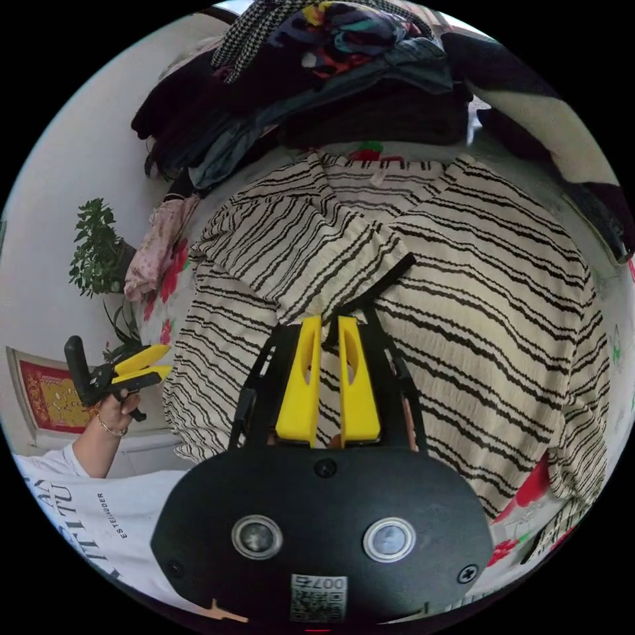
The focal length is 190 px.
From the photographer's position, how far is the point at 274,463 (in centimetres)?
4.6

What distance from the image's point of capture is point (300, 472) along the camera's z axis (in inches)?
1.71

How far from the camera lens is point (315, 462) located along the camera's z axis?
4.6 centimetres

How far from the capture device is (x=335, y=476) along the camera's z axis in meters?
0.042

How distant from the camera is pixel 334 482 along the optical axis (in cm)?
4.1

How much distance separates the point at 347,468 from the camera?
0.044 m
